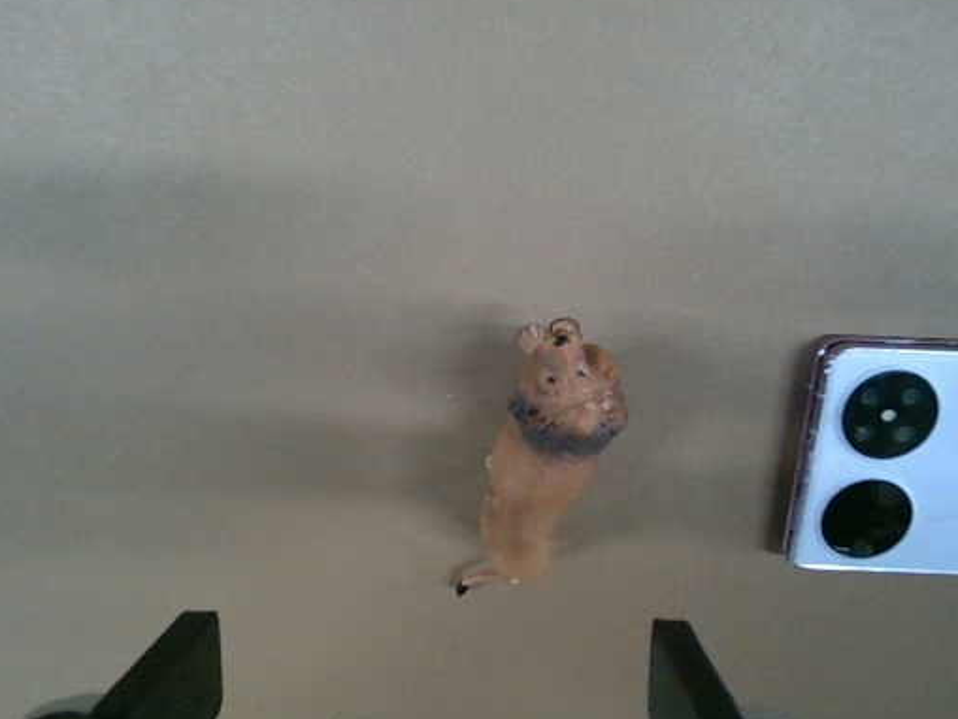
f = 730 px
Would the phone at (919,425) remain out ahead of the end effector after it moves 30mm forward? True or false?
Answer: true
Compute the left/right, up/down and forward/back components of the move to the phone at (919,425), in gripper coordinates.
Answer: The hand-frame displacement from the fingertips to the phone at (919,425) is 0.157m to the right, 0.042m up and 0.084m forward.
